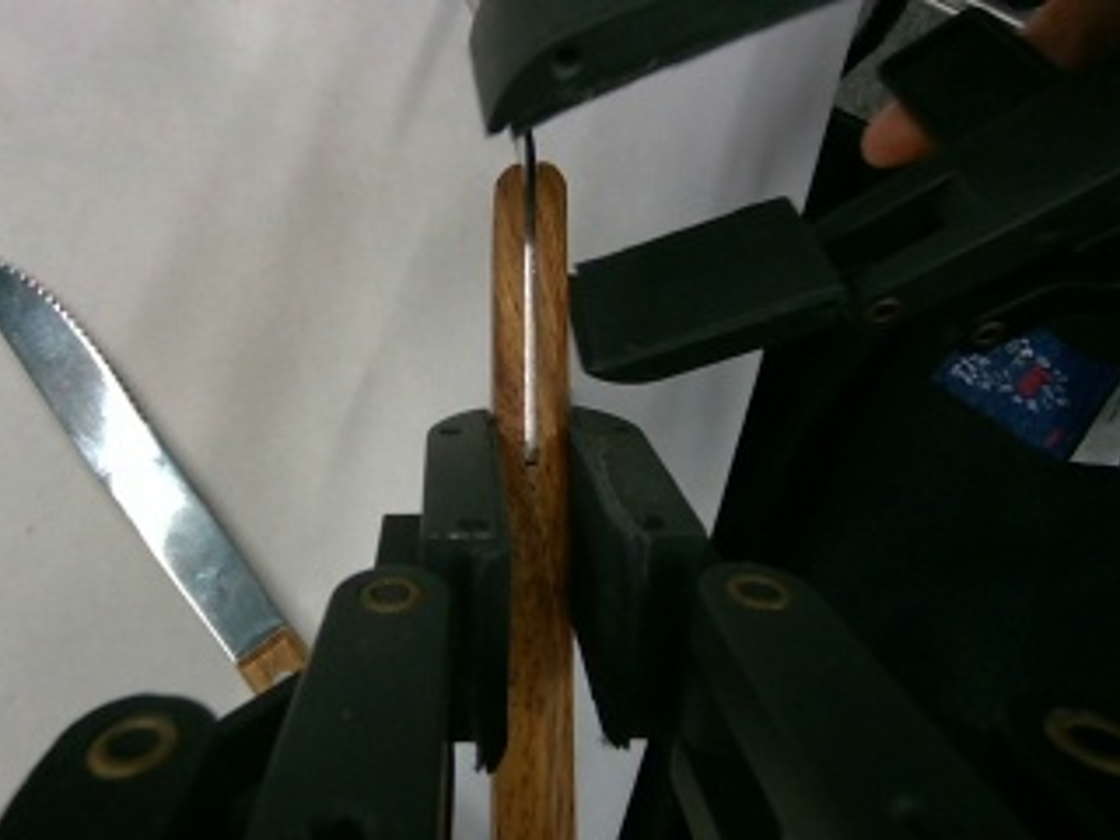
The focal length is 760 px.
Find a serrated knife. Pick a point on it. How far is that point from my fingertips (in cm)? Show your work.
Where the fingertips would meet: pixel (530, 471), depth ≈ 11.4 cm
Serrated knife: pixel (117, 456), depth ≈ 16.3 cm
Ahead = object depth − fingertip depth = 16.3 − 11.4 = 4.9 cm
Right of the fingertips ≈ -8.5 cm
Down from the fingertips ≈ 0.0 cm
Total distance = √(ahead² + right² + down²) = √(4.9² + (-8.5)² + 0.0²) = 9.8 cm
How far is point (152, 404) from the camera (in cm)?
16.7
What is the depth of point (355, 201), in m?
0.181
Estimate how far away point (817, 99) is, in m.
0.208
